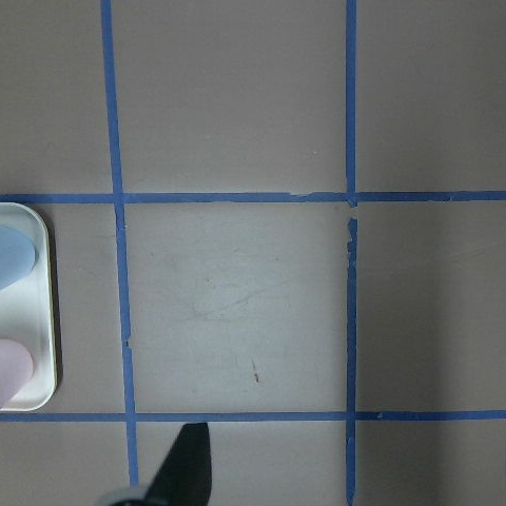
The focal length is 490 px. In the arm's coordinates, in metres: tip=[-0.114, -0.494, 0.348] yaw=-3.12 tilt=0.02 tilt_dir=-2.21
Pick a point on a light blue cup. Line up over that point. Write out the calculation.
Light blue cup: at (6, 255)
Going straight down, the gripper lands at: (328, 277)
Offset right in the image ≈ -0.295 m
Offset up in the image ≈ 0.034 m
Image right, in the arm's axes = (cos(yaw), sin(yaw)) = (cos(-3.12), sin(-3.12)) = (-1.000, -0.022)
Image up, in the arm's axes = (-sin(yaw), cos(yaw)) = (0.022, -1.000)
Move = offset right · image right + offset up · image up = -0.295 · (-1.000, -0.022) + 0.034 · (0.022, -1.000) = (0.296, -0.028) m
Goal = tip + move = (-0.114, -0.494) + (0.296, -0.028) = (0.182, -0.522) m
Distance to move = √(0.296² + (-0.028)²) = 0.297 m
Lined up before the move (within 0.02 m)? 0.297 ≥ 0.02, so no
